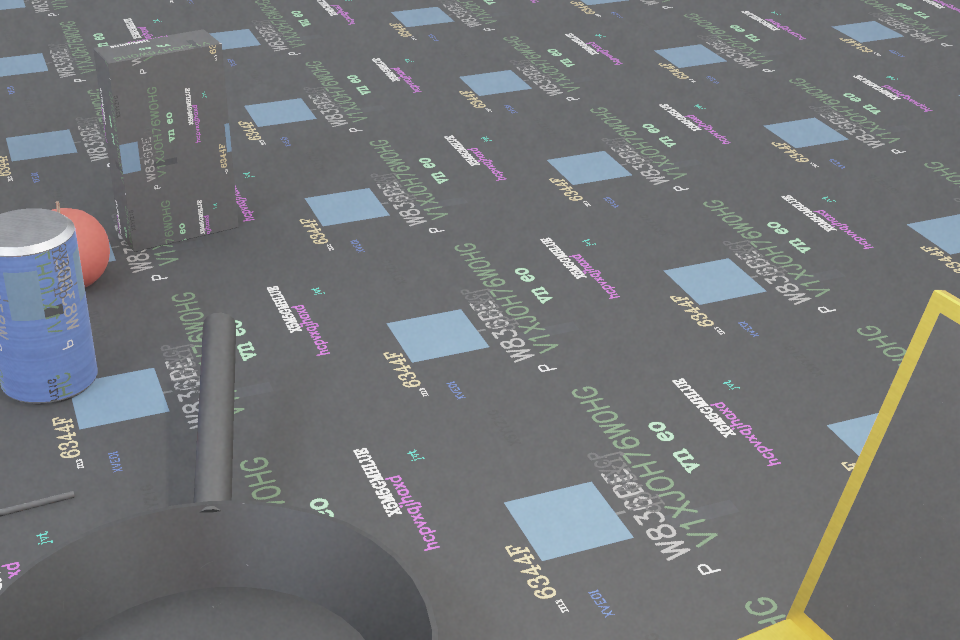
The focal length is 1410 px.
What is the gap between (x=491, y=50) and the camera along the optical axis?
159.4cm

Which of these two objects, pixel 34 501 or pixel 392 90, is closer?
pixel 34 501

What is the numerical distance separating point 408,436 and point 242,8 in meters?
0.937

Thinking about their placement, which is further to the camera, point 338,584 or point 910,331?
point 910,331

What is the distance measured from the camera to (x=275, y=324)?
3.496 feet

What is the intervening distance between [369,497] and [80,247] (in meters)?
0.347

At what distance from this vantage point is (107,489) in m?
0.888

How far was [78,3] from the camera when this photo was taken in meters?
1.735

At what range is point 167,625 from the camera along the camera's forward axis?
776 millimetres

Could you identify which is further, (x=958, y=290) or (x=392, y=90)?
(x=392, y=90)

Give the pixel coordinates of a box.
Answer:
[167, 137]

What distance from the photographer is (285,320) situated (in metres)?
1.071

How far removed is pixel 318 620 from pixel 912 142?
2.794 ft

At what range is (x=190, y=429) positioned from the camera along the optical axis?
946 millimetres

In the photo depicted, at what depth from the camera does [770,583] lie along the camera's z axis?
0.814m

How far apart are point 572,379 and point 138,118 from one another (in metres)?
0.409

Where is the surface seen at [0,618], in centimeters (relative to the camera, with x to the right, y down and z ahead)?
(-24.9, 15.5, 73.1)

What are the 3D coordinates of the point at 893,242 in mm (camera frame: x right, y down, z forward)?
(349, -65, 1187)
